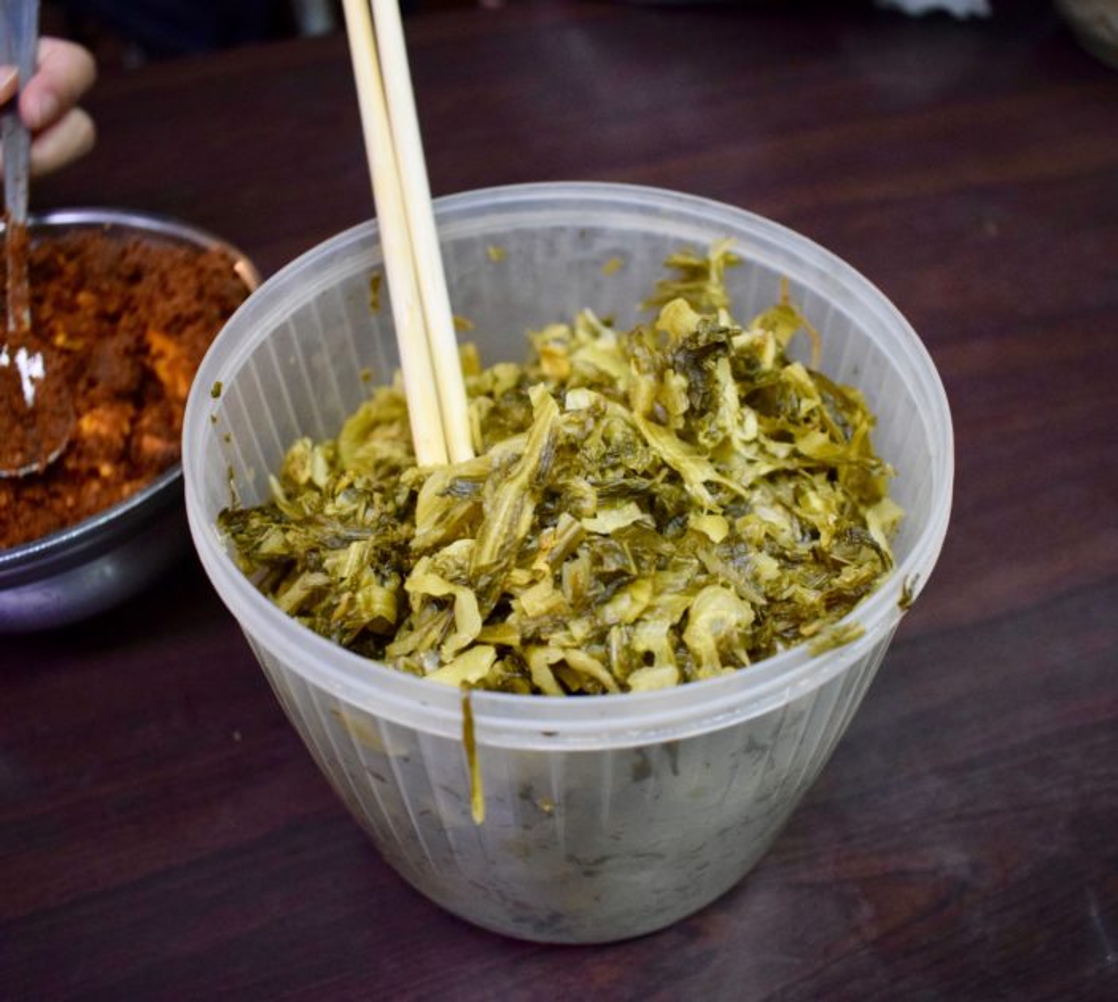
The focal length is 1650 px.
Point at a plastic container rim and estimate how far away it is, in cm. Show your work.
Pixel: (546, 710)
Endpoints: (190, 512), (940, 538)
Size in pixels = sqrt((940 - 190)**2 + (538 - 512)**2) = 750 px
Physical size ~ 15.7 cm
Depth = focal length * physical size / size in pixels = 1650 * 15.7 / 750 = 34.5 cm
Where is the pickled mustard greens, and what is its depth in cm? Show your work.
Pixel: (592, 511)
Endpoints: (244, 568), (878, 458)
Size in pixels = sqrt((878 - 244)**2 + (568 - 458)**2) = 643 px
Physical size ~ 15.7 cm
Depth = focal length * physical size / size in pixels = 1650 * 15.7 / 643 = 40.3 cm
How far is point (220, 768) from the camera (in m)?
0.444
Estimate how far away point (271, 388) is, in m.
0.445
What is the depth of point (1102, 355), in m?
0.549
